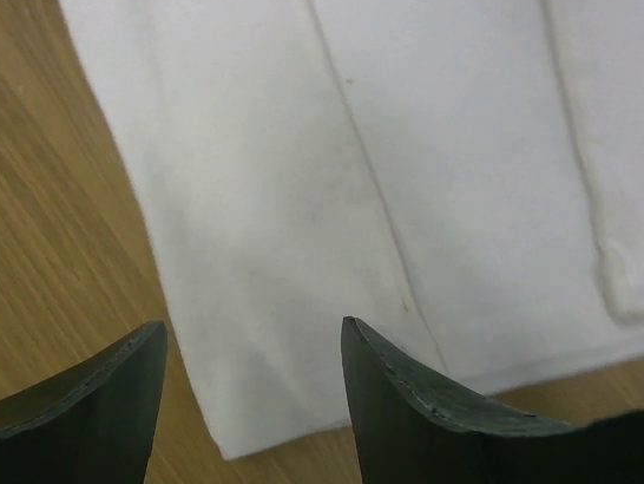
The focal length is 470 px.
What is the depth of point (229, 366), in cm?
21.1
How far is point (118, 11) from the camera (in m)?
0.206
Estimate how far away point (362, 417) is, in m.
0.119
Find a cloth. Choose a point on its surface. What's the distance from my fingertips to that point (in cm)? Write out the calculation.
Where the fingertips would meet: pixel (252, 330), depth ~ 14.9 cm
Cloth: pixel (341, 151), depth ~ 18.4 cm
Ahead = object depth - fingertip depth = 18.4 - 14.9 = 3.5 cm
Right of the fingertips ~ 3.4 cm
Down from the fingertips ~ -6.6 cm
Straight-line distance = sqrt(ahead**2 + right**2 + down**2) = sqrt(3.5**2 + 3.4**2 + (-6.6)**2) = 8.2 cm
